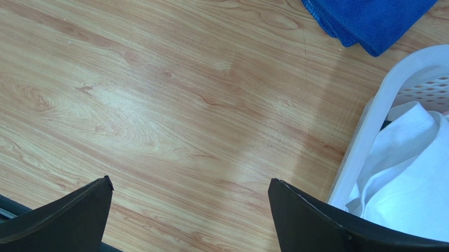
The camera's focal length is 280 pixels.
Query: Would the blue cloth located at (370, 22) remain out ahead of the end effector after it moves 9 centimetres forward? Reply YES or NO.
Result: YES
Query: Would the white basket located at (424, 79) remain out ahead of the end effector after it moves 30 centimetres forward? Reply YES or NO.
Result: NO
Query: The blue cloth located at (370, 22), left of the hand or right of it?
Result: right
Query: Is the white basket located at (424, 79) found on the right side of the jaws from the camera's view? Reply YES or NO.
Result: YES
